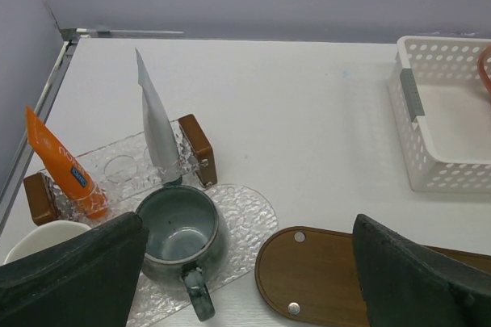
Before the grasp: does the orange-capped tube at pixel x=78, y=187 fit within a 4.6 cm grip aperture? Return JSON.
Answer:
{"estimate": true}
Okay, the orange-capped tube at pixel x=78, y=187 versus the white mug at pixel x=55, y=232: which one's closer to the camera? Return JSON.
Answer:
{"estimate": "white mug"}
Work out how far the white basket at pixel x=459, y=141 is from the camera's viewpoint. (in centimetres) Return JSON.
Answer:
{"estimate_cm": 48.6}
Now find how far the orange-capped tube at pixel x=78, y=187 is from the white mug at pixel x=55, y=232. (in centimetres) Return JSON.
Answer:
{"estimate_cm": 6.7}
